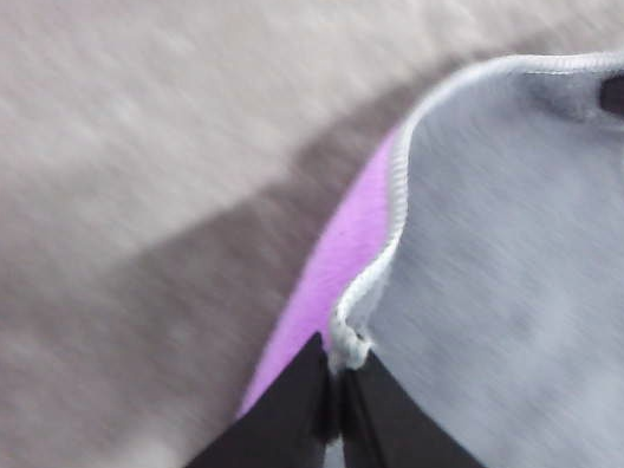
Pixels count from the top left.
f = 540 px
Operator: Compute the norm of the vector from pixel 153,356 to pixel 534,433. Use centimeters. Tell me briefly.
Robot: The real-world distance between pixel 153,356 and pixel 534,433 is approximately 14.6 centimeters.
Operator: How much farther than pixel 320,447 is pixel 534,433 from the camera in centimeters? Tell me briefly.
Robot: The difference in camera distance, pixel 534,433 minus pixel 320,447, is 9.9 centimeters.
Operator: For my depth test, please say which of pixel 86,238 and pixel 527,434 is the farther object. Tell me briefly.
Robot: When pixel 86,238 and pixel 527,434 are compared by camera distance, the farther is pixel 527,434.
